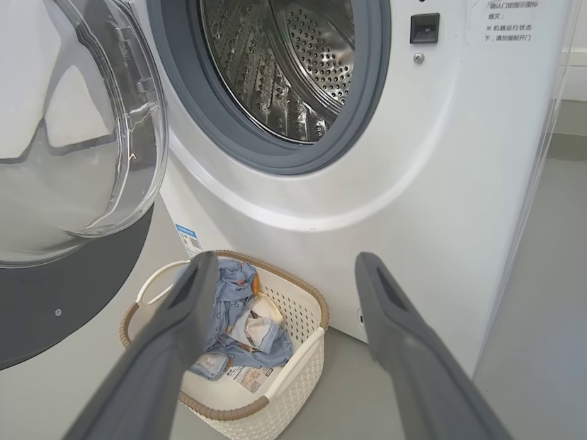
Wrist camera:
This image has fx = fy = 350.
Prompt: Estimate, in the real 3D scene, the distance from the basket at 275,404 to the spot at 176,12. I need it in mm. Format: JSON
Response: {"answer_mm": 494}

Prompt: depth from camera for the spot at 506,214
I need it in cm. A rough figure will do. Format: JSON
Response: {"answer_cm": 30}

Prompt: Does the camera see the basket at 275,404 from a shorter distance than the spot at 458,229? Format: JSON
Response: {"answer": false}

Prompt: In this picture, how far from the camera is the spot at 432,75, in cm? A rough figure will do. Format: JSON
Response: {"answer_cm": 28}

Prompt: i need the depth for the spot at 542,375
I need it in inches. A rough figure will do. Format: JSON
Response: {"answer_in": 19}

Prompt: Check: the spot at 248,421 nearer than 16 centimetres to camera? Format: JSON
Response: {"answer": false}

